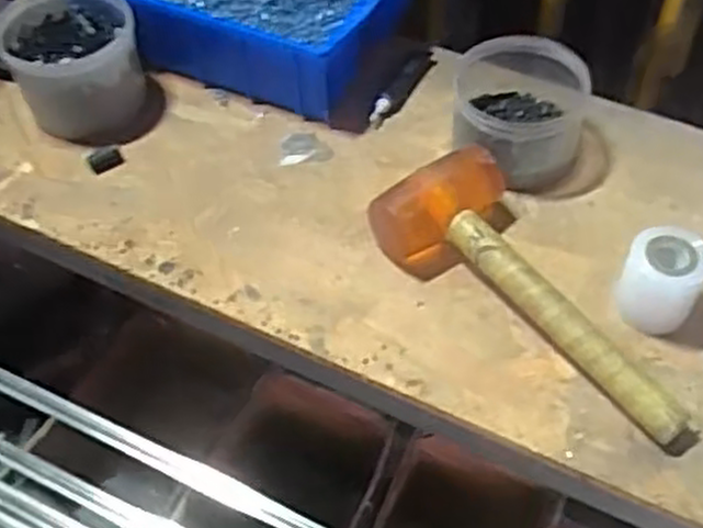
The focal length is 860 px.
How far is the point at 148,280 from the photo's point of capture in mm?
717

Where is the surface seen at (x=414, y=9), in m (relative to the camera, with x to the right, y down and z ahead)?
(0.094, -0.376, 1.286)

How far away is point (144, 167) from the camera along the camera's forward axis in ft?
2.625

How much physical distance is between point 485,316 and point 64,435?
33.2cm

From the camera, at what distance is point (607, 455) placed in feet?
1.956

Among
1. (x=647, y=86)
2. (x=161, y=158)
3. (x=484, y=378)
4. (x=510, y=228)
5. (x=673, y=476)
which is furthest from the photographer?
(x=647, y=86)

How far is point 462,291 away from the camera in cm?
68.8

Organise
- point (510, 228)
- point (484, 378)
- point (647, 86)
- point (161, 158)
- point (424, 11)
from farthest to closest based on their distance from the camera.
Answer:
1. point (424, 11)
2. point (647, 86)
3. point (161, 158)
4. point (510, 228)
5. point (484, 378)

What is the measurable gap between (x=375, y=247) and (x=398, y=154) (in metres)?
0.119

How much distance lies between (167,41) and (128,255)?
232 millimetres

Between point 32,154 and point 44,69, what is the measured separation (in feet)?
0.277

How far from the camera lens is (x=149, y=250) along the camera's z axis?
2.414 feet

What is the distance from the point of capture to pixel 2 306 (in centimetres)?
139.7

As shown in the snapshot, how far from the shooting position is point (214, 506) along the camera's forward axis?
2.013 ft

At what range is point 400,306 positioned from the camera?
2.242 feet

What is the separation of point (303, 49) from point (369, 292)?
231 millimetres

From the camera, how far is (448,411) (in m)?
0.634

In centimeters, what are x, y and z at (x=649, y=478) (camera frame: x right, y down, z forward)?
(20.8, 14.9, 58.4)

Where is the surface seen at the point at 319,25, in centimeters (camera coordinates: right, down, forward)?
(-2.8, -22.0, 81.0)

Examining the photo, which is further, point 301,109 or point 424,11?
point 424,11

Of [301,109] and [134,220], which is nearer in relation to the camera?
[134,220]

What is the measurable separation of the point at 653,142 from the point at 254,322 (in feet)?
1.306
